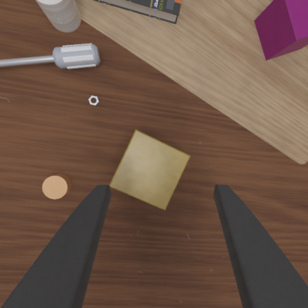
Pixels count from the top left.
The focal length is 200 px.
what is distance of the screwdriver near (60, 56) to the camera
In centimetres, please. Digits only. 20.7
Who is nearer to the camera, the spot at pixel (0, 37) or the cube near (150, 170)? cube near (150, 170)
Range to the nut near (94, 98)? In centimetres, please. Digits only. 22.9
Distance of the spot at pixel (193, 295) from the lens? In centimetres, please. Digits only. 25.2
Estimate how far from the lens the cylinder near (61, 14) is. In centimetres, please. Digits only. 19.7
